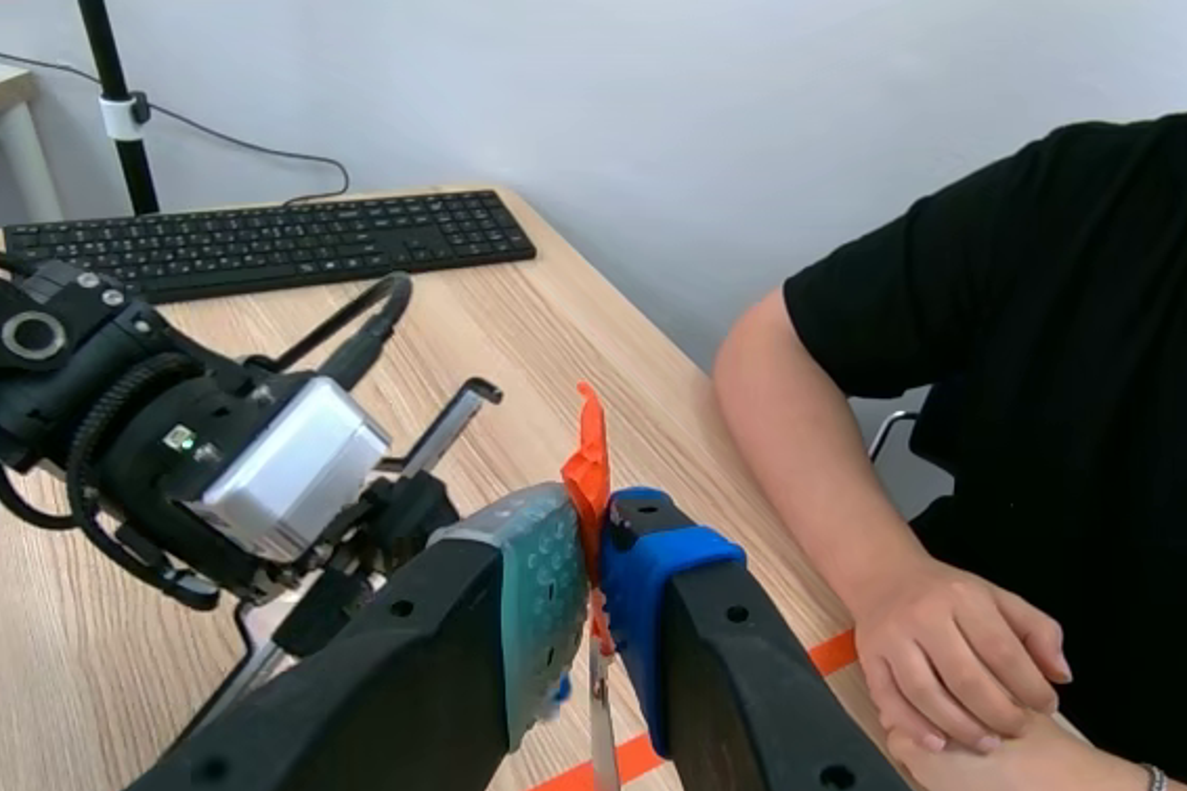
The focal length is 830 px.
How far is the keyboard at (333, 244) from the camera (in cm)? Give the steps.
Physical span ≈ 36.2 cm
Opposite edges: (87, 264), (522, 229)
Span in the image = √((522 - 87)² + (264 - 229)²) = 436 px
Depth = focal length · physical span / span in the image = 830 · 36.2 / 436 = 68.9 cm
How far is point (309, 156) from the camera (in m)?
0.902
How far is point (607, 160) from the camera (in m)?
0.856
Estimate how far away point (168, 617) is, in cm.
44.3
